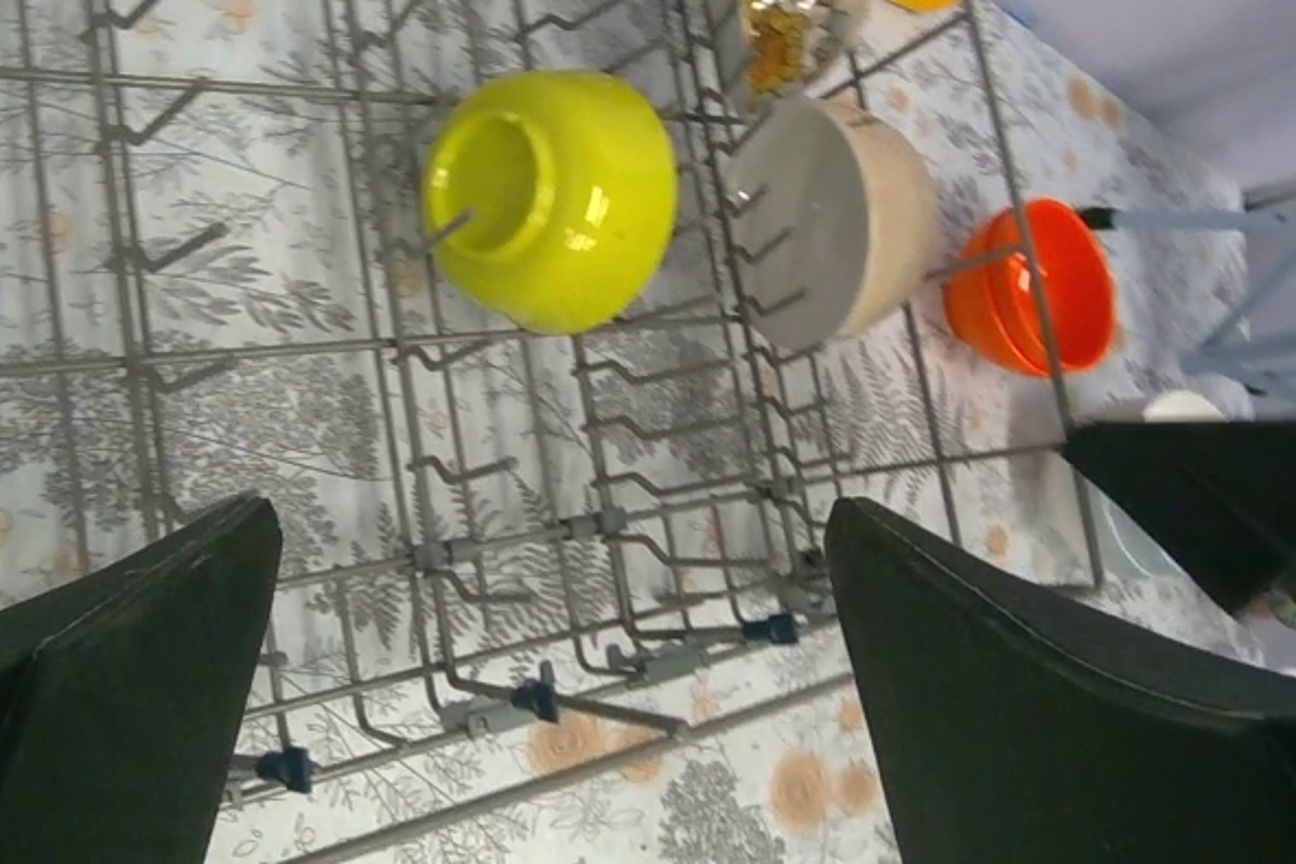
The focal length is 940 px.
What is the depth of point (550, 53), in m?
0.501
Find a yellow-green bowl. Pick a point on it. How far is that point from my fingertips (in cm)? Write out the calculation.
Where the fingertips would meet: pixel (557, 505), depth ≈ 14.9 cm
Yellow-green bowl: pixel (550, 158), depth ≈ 34.6 cm
Forward = object depth − fingertip depth = 34.6 − 14.9 = 19.7 cm
Right of the fingertips ≈ -0.5 cm
Down from the fingertips ≈ -10.2 cm
Straight-line distance = √(forward² + right² + down²) = √(19.7² + (-0.5)² + (-10.2)²) = 22.2 cm
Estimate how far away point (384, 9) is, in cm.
45.5
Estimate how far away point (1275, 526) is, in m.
0.284
